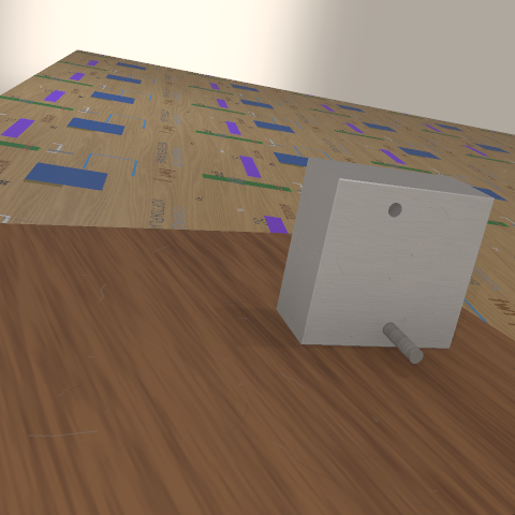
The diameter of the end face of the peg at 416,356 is 0.7 centimetres.
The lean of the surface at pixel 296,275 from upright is 0 degrees.
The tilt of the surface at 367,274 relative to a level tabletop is 90 degrees.
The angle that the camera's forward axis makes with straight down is 71 degrees.
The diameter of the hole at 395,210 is 0.6 centimetres.
